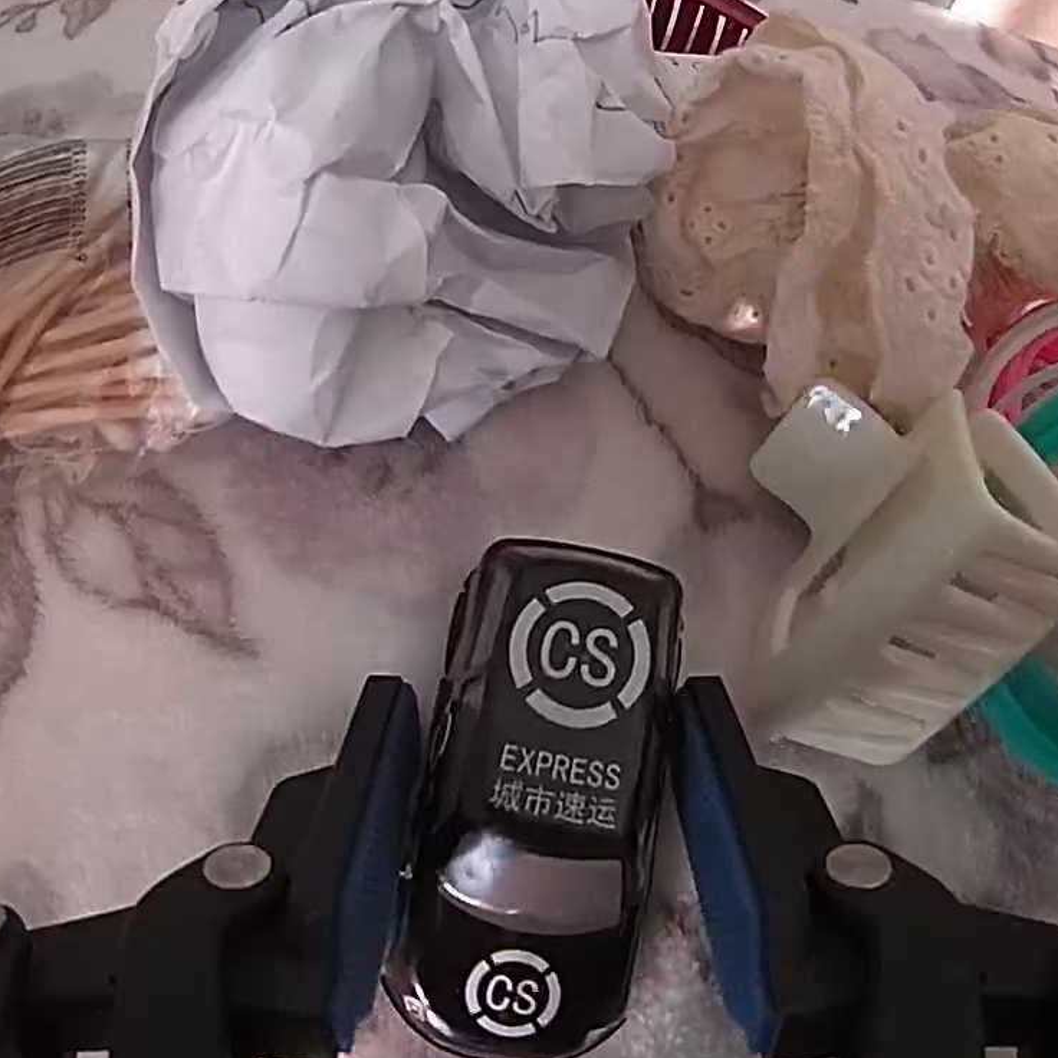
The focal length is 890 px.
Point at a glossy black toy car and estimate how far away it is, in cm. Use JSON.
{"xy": [554, 784], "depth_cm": 10.1}
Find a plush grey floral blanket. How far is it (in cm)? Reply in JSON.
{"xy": [36, 640], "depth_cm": 12.5}
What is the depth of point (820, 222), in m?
0.120
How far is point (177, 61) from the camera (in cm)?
10.1
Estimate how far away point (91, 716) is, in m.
0.120
